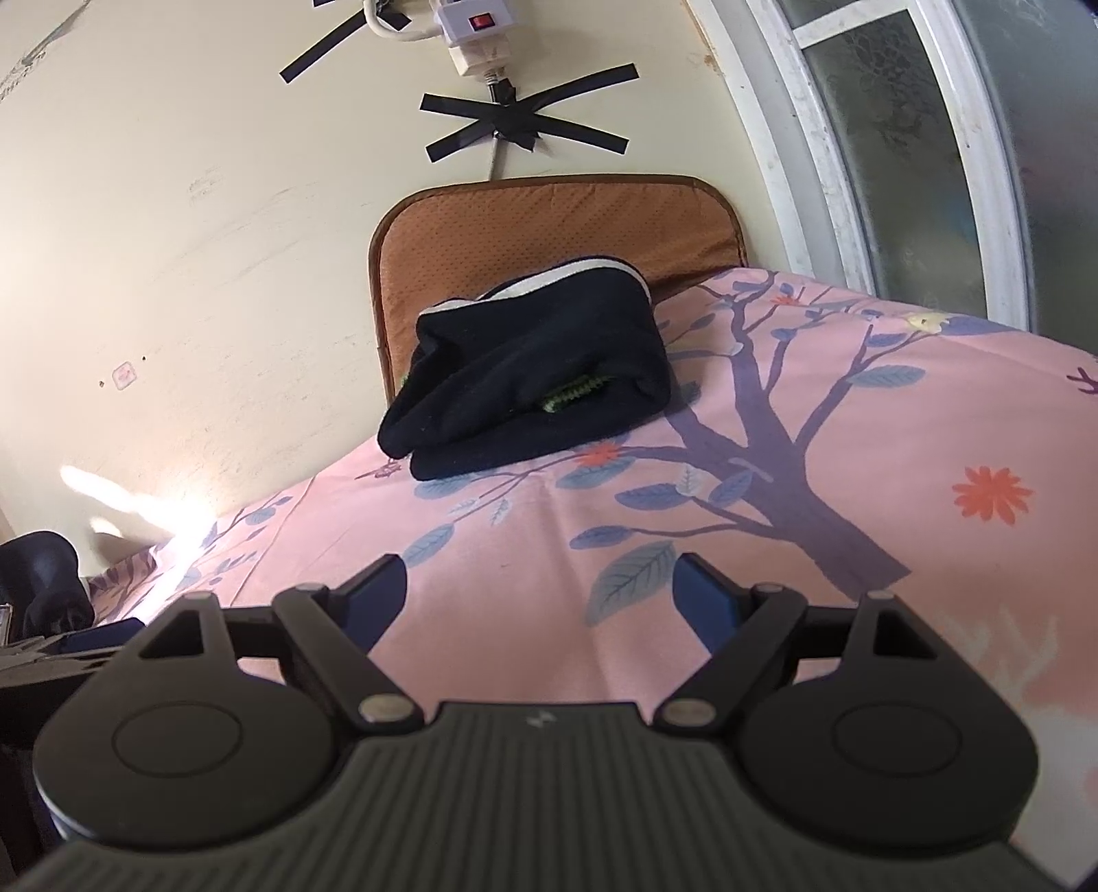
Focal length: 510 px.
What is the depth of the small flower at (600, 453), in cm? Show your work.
Physical span ≈ 2.3 cm
Edge pixels: (579, 457), (620, 450)
Span in pixels = √((620 − 579)² + (457 − 450)²) = 42 px
Depth = focal length × physical span ÷ span in pixels = 510 × 2.3 ÷ 42 = 27.9 cm
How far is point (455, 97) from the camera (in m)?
0.403
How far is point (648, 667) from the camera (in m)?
0.143
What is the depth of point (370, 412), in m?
0.501
